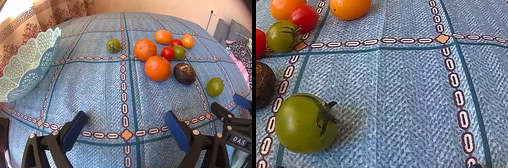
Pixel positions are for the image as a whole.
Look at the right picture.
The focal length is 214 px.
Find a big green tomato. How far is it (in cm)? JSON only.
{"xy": [306, 123], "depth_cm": 10.0}
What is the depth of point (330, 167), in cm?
11.5
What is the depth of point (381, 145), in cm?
12.2
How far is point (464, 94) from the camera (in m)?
0.139
